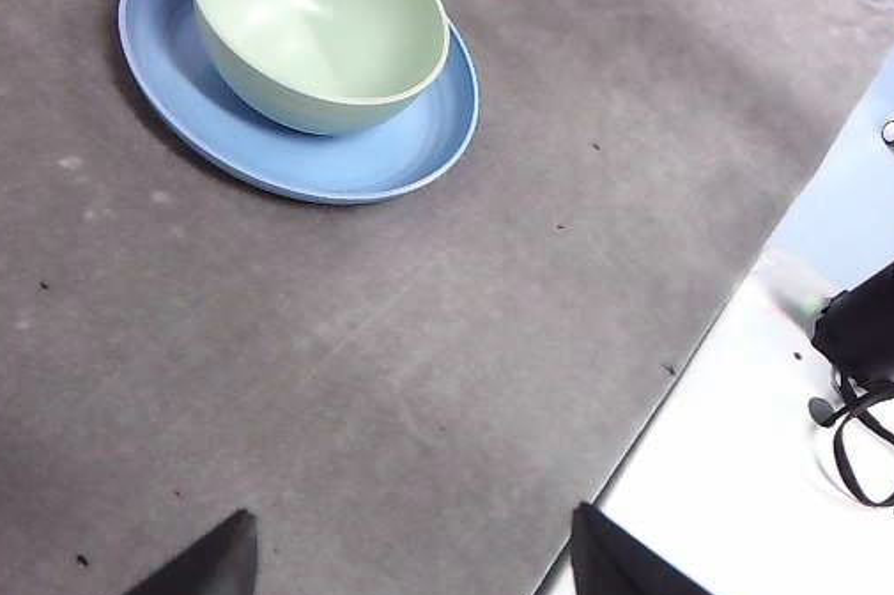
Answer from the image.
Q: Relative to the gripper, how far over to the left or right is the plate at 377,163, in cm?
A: left: 2.3 centimeters
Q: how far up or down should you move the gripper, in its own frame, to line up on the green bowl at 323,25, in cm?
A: up: 7.7 centimeters
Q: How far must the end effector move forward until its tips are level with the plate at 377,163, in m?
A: 0.355 meters
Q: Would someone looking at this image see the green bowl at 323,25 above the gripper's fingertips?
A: yes
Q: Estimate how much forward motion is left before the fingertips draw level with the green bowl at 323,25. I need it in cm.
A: 41.8 centimeters
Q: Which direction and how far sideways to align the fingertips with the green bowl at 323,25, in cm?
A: left: 5.8 centimeters
